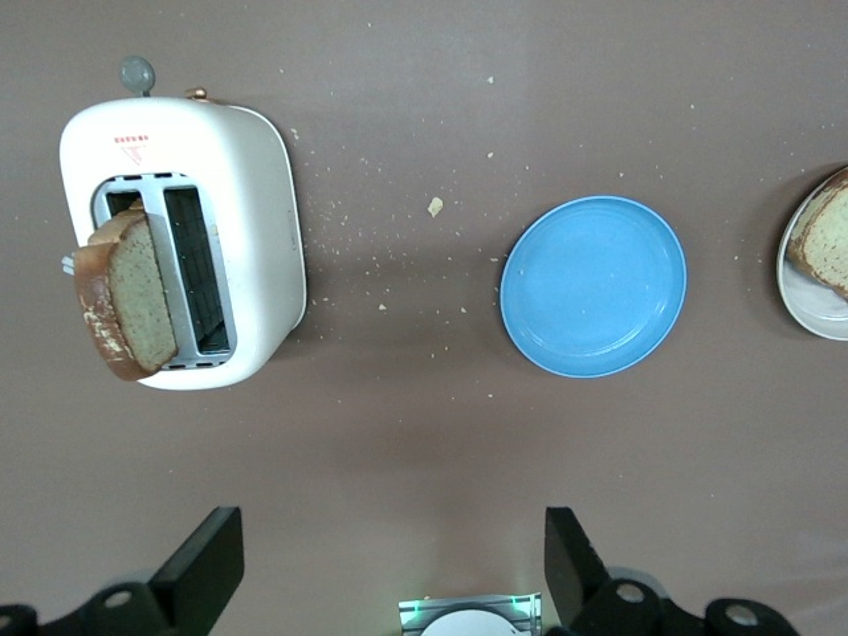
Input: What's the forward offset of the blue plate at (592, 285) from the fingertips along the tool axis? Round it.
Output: 40 centimeters
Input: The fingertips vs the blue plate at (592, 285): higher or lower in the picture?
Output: Lower
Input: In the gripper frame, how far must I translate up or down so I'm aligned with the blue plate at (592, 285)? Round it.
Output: Up 7 centimeters
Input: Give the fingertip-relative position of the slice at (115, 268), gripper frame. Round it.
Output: Left 19 centimeters; up 8 centimeters; forward 17 centimeters
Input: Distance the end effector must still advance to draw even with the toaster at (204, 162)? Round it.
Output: 21 centimeters
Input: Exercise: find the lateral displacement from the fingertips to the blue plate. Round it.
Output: Right 19 centimeters
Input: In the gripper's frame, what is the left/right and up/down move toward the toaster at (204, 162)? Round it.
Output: Left 15 centimeters; up 16 centimeters
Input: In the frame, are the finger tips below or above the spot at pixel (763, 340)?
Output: Below
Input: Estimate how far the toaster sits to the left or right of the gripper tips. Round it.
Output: Left 15 centimeters
